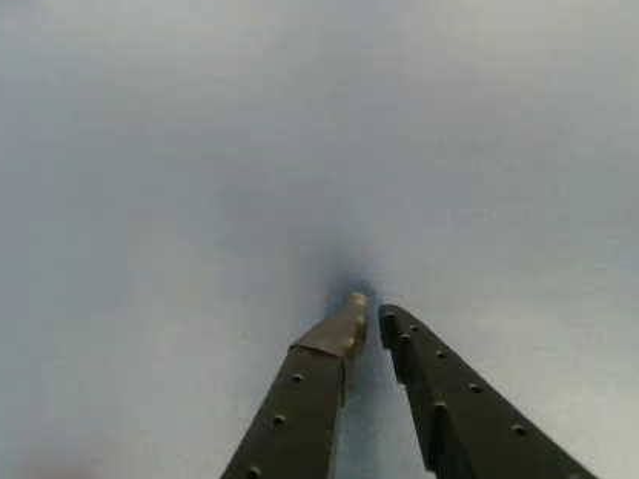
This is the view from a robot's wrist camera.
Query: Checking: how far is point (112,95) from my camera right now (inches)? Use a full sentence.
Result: The distance between the lens and point (112,95) is 5.7 inches.
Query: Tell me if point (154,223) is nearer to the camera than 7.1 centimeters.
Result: nope
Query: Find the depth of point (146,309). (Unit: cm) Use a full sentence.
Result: The distance between the lens and point (146,309) is 14.6 centimeters.
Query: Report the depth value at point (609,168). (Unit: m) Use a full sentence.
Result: Measured from the camera, point (609,168) is 0.147 meters away.
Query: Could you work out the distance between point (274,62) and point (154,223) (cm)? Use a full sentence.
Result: The estimated distance from point (154,223) to point (274,62) is 4.3 centimeters.
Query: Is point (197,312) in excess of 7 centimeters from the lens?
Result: yep
